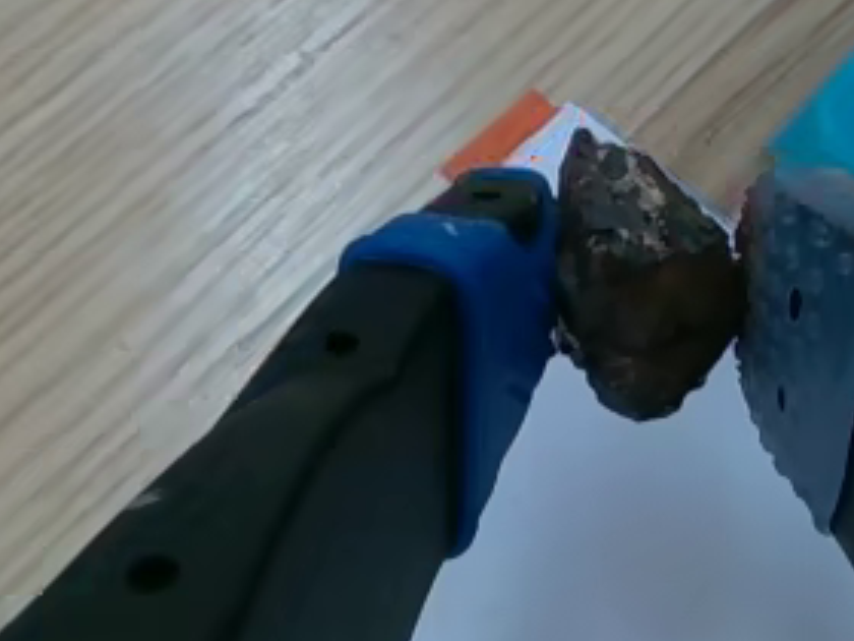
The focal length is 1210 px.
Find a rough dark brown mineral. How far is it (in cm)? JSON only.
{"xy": [648, 273], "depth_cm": 12.4}
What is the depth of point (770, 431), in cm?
13.9
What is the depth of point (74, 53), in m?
0.169
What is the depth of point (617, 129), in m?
0.168
